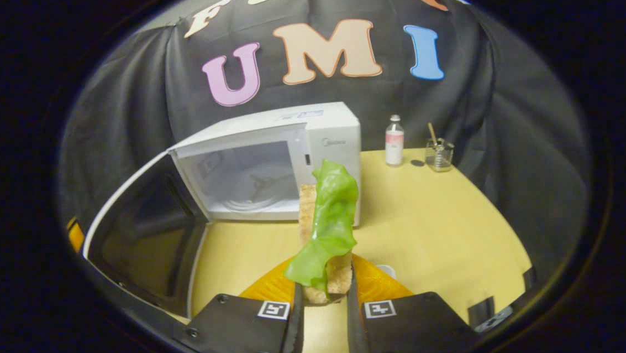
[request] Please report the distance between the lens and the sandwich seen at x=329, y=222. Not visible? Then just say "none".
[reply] 11 cm.
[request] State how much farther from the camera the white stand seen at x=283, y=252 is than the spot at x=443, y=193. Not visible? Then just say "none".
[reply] none
